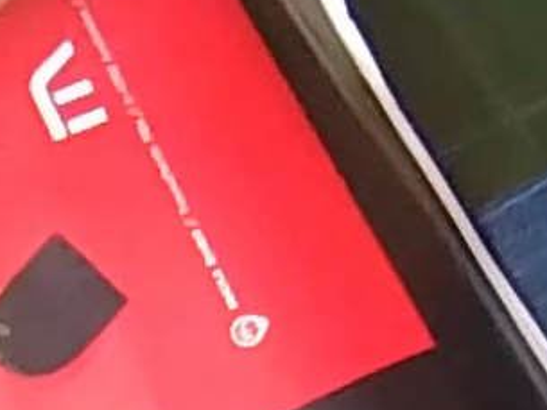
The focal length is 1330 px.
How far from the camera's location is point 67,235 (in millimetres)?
368

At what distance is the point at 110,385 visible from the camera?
1.163 ft

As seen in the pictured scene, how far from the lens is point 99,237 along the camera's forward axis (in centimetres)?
36.8

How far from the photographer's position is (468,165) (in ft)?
3.741

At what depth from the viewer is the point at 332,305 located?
0.366 meters

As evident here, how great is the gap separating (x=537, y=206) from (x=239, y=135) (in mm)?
202

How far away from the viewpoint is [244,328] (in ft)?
1.185

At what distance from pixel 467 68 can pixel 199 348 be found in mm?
800

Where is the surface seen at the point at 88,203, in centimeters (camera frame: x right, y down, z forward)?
(-5.0, 0.0, 37.2)

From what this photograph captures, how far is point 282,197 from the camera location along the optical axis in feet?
1.236

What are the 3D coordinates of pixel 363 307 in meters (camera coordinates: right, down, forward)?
(0.025, 0.028, 0.368)

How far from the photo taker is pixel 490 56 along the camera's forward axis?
44.34 inches

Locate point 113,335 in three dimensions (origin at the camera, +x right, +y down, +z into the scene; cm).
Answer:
(-4.2, 3.5, 35.9)

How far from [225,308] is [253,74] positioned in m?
0.071

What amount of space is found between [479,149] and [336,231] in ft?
2.566

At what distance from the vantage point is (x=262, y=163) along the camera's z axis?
37.9 cm
